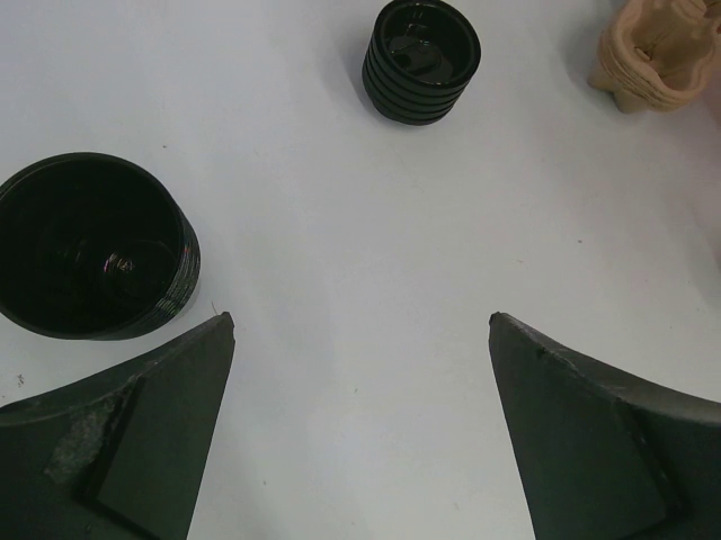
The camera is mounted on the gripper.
quick check: the spot at pixel (463, 242) or the spot at pixel (96, 327) closer to cam?
spot at pixel (96, 327)
Need depth of the spot at pixel (208, 79) from the camera. (in cm) Digits only.
37.3
The spot at pixel (597, 156) vs the spot at pixel (357, 189), which is nearer the lens?
spot at pixel (357, 189)
Distance from the spot at pixel (463, 242) to the spot at pixel (5, 116)? (in cm) Digits only.
38.1
What's the depth of the spot at pixel (5, 116) in this frame? (in cm) Digits only.
33.4
How far back from the lens is the spot at pixel (59, 352)? (in cm) Digits only.
31.4
Give me the direct distance from the spot at pixel (96, 327) to the spot at pixel (357, 189). (in cm) Digits only.
22.4
